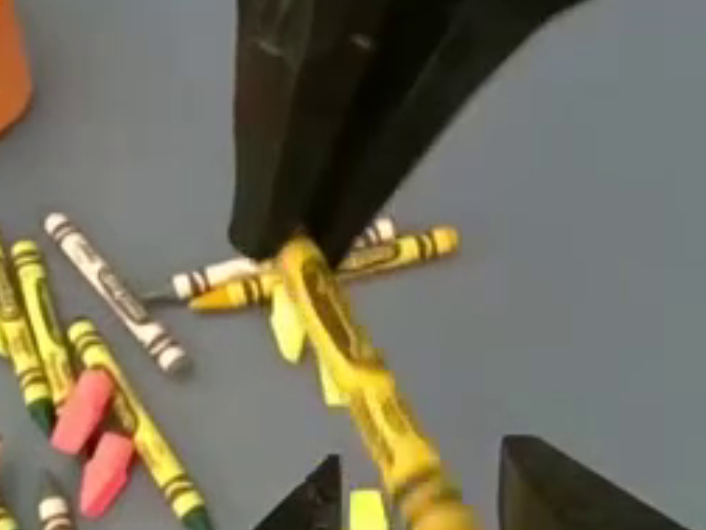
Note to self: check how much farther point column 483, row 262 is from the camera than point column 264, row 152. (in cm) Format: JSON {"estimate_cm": 15.7}
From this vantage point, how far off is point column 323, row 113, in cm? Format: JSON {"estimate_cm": 14.8}
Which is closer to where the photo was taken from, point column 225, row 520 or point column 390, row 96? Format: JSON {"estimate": "point column 390, row 96"}
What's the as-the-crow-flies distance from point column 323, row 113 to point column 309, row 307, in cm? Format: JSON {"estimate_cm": 3.1}
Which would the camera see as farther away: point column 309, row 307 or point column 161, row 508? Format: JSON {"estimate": "point column 161, row 508"}
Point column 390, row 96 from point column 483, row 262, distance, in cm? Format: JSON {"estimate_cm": 16.4}
